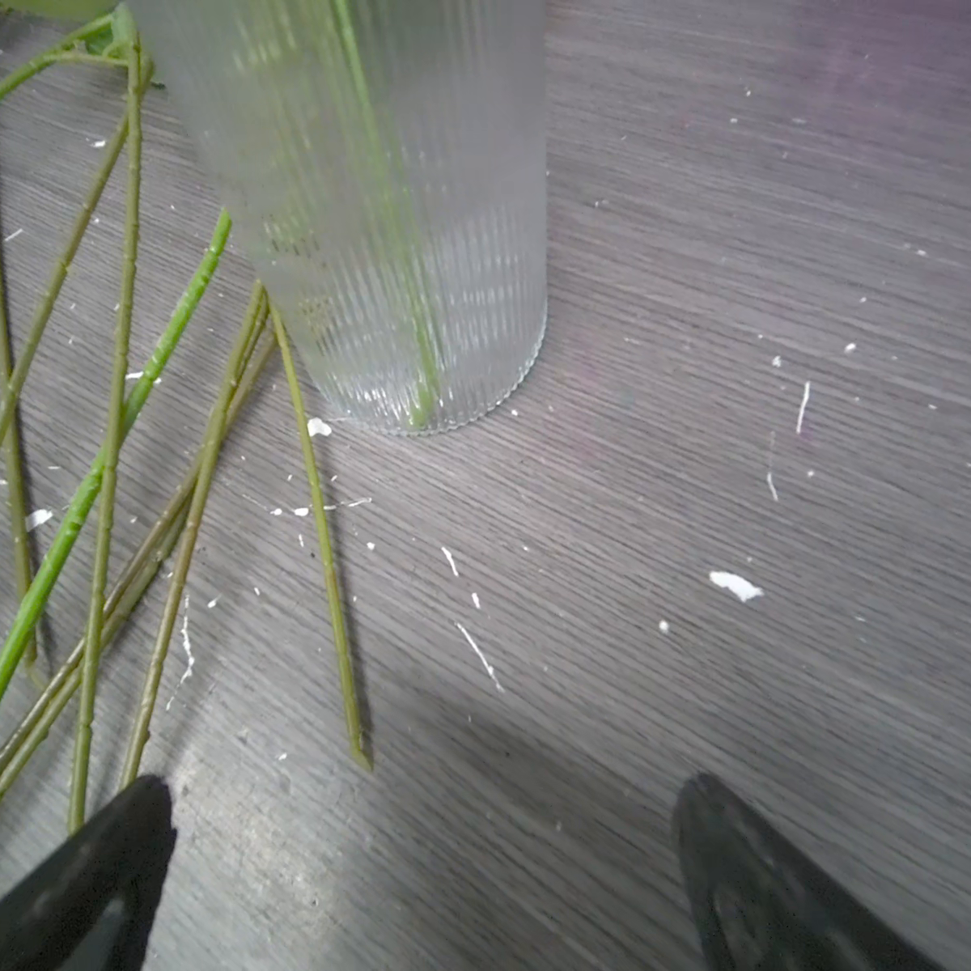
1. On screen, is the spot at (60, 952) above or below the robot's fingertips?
below
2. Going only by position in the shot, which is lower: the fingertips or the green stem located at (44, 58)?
the fingertips
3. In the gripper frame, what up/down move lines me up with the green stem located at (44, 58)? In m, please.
0.142 up
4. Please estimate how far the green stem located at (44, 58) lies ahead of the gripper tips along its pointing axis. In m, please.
0.244
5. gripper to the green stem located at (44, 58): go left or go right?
left
